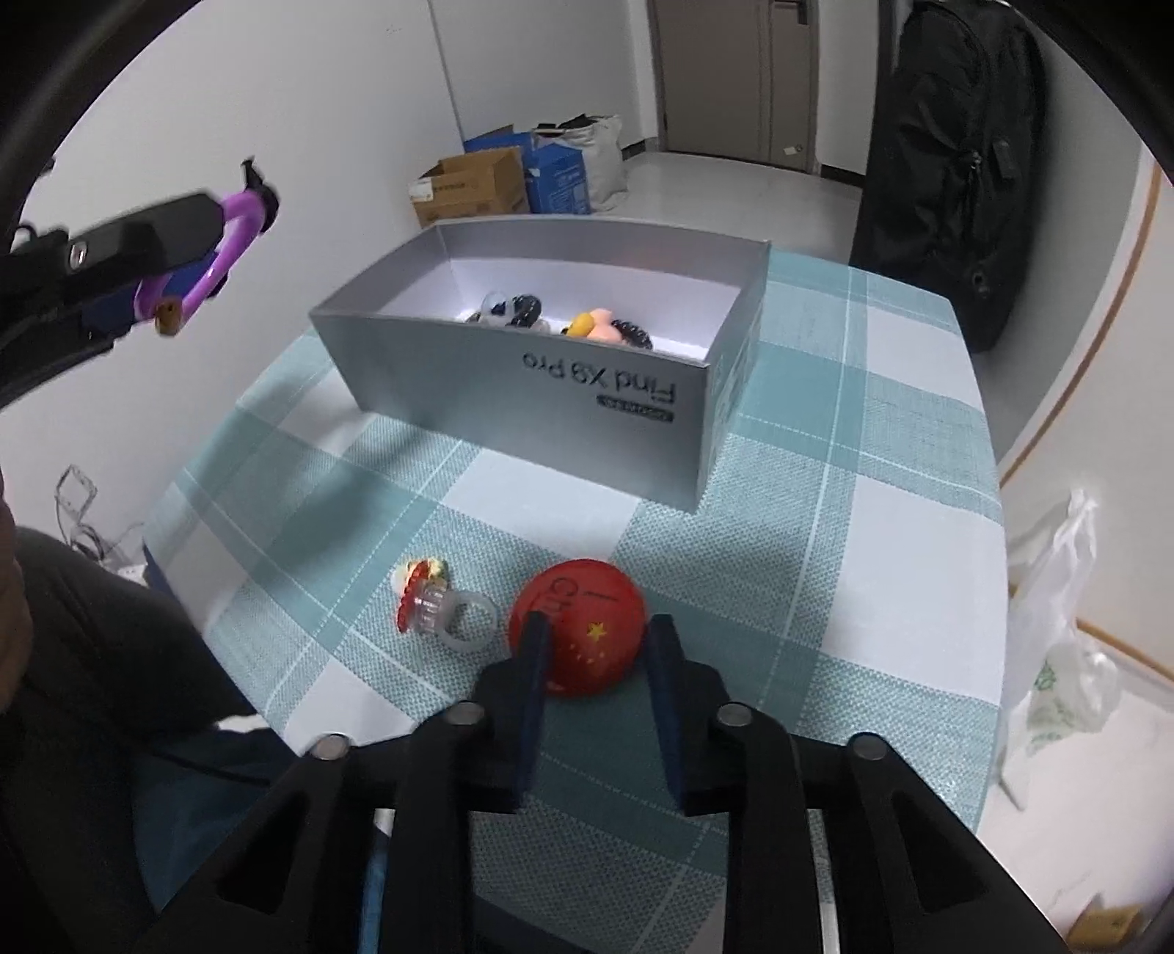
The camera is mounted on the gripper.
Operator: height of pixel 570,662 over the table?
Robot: 0.6 in
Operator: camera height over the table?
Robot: 5.1 in
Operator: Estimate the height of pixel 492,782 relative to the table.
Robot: 2.2 in
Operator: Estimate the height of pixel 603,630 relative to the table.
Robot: 0.6 in
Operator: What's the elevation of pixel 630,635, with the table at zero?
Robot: 0.6 in
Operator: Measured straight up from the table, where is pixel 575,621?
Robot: 0.7 in
